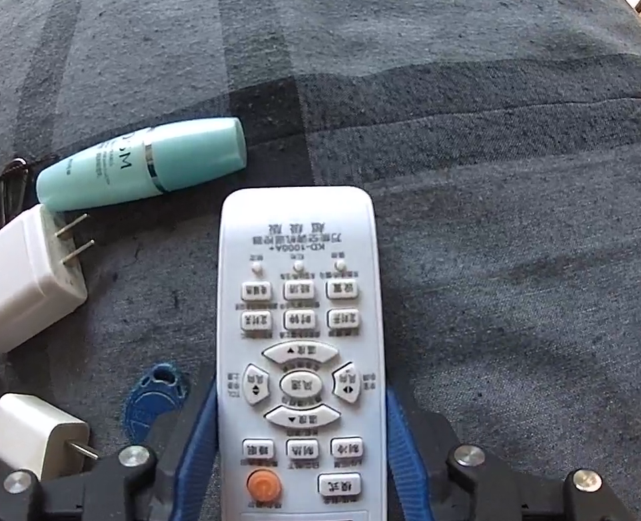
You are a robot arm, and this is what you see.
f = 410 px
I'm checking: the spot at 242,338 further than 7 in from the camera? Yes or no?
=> no
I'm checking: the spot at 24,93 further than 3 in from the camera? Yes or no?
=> yes
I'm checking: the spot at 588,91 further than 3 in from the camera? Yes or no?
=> yes
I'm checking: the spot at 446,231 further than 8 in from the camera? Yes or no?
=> no
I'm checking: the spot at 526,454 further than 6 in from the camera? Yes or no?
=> no
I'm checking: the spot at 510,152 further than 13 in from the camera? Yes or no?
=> no
